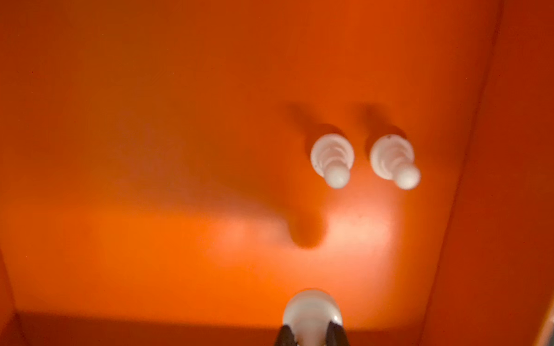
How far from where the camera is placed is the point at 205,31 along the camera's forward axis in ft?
0.35

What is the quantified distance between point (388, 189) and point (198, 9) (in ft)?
0.30

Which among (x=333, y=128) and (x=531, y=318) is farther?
(x=333, y=128)

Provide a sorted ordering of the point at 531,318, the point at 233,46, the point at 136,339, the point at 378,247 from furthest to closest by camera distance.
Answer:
the point at 136,339, the point at 378,247, the point at 233,46, the point at 531,318

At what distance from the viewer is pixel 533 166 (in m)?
0.07

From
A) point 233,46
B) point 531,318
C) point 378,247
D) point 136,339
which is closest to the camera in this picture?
point 531,318

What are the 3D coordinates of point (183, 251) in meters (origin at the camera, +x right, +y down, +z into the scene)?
(-0.038, 0.030, 0.136)

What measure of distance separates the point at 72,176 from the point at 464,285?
0.496 feet

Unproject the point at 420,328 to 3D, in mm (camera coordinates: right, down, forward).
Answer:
(67, 67, 140)

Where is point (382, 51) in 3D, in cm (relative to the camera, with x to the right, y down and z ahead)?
(3.7, -3.9, 10.3)

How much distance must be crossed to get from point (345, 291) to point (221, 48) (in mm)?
105

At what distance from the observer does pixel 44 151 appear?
126 mm

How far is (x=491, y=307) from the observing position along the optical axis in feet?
0.29

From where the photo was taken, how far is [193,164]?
123 millimetres

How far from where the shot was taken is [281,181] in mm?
122

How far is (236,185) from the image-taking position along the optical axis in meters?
0.12

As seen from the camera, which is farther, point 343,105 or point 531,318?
point 343,105

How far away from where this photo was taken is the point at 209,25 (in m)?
0.11

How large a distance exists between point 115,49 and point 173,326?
11.1 cm

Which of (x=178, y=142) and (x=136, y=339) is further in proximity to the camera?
(x=136, y=339)

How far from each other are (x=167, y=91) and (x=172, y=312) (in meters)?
0.09

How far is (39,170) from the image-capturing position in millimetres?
129

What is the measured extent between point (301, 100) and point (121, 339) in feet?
0.43
